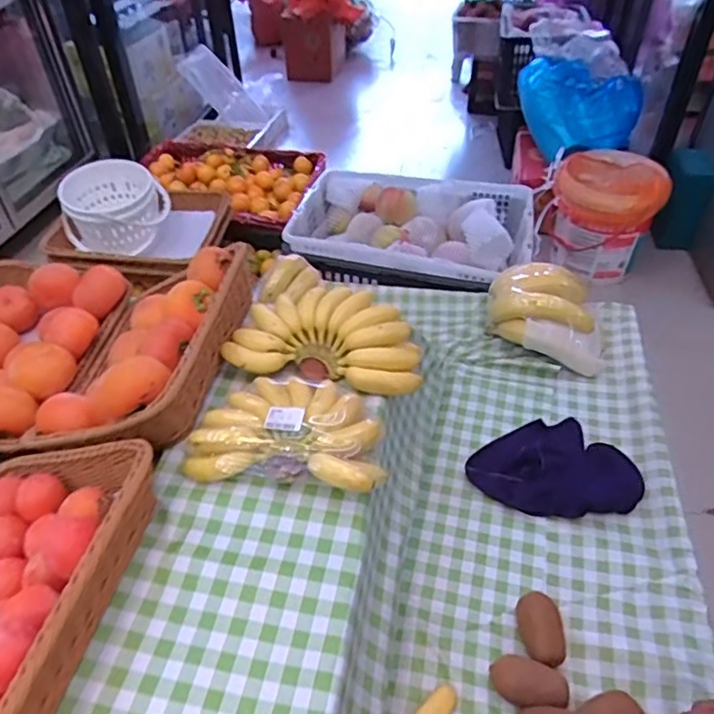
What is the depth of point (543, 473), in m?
0.79
